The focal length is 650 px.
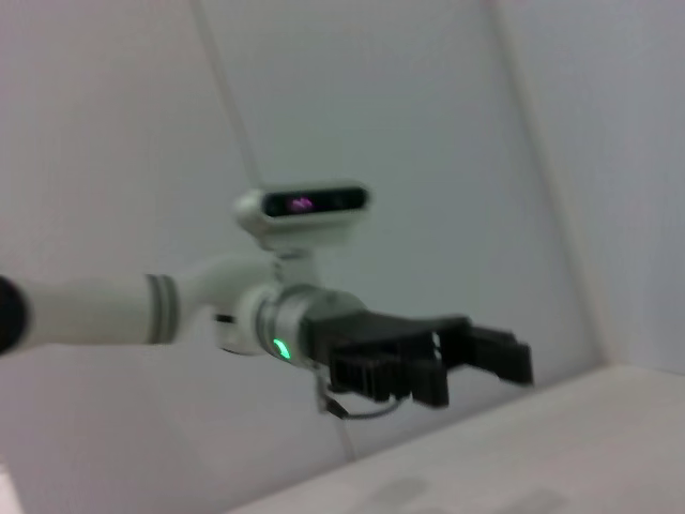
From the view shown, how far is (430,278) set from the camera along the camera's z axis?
0.87m

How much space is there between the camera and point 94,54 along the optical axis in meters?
0.77

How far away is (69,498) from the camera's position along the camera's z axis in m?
0.78

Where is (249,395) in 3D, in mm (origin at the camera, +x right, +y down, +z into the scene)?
(-125, 172, 815)

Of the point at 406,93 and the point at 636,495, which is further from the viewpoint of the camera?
the point at 406,93

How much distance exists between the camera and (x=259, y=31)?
0.81 metres

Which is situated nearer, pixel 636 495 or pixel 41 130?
pixel 636 495

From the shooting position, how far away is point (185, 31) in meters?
0.79

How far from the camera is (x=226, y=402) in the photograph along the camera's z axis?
0.81 meters

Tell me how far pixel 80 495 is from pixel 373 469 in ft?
1.15

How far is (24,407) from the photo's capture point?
77.3 cm

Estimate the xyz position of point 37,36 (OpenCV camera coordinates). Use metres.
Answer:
(-0.361, -0.257, 0.757)

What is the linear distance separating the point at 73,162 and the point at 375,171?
0.37m

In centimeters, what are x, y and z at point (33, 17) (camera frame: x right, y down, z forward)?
(-36.5, -27.9, 75.6)

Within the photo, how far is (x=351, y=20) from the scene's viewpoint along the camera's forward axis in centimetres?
83.8

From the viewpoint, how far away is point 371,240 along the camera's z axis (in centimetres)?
84.7

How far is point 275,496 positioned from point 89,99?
52.6 cm

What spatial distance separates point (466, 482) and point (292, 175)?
16.38 inches

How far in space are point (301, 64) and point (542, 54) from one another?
0.31 meters

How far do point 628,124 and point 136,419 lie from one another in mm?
677
